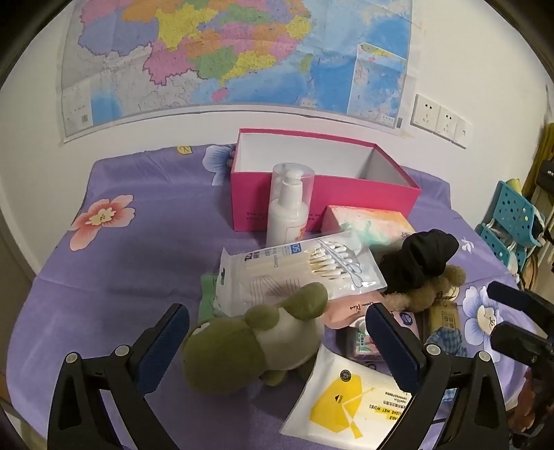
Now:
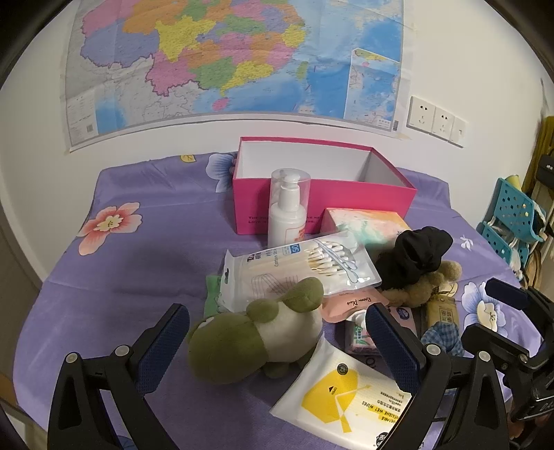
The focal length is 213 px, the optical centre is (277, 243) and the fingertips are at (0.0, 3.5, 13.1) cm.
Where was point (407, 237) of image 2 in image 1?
[414, 242]
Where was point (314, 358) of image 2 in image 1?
[316, 368]
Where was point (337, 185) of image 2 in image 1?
[341, 182]
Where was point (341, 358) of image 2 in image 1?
[343, 364]
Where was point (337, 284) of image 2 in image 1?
[341, 288]
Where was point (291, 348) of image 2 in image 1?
[291, 356]
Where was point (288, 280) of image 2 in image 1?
[288, 283]
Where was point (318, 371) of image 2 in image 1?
[321, 381]
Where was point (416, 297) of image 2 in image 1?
[419, 301]
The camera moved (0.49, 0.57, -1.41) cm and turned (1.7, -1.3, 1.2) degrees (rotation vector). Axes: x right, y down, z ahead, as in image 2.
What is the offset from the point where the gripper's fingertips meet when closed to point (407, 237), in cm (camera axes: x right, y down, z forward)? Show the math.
In image 1: (414, 242)
Lens distortion: too large to triangulate
Depth ≈ 17.6 cm
Right of the camera ≈ 12.2 cm
Down from the camera ≈ -0.5 cm
Offset = (right, down, depth) − fingertips = (12.2, -0.5, 17.6) − (0.0, 3.5, 13.1) = (12.2, -4.0, 4.5) cm
Between the fingers? no
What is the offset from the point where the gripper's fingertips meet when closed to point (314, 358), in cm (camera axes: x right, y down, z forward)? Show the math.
In image 1: (316, 368)
Lens distortion: too large to triangulate
Depth ≈ 15.5 cm
Right of the camera ≈ 3.0 cm
Down from the camera ≈ 9.5 cm
Offset = (right, down, depth) − fingertips = (3.0, 9.5, 15.5) − (0.0, 3.5, 13.1) = (3.0, 6.0, 2.4) cm
Between the fingers? no
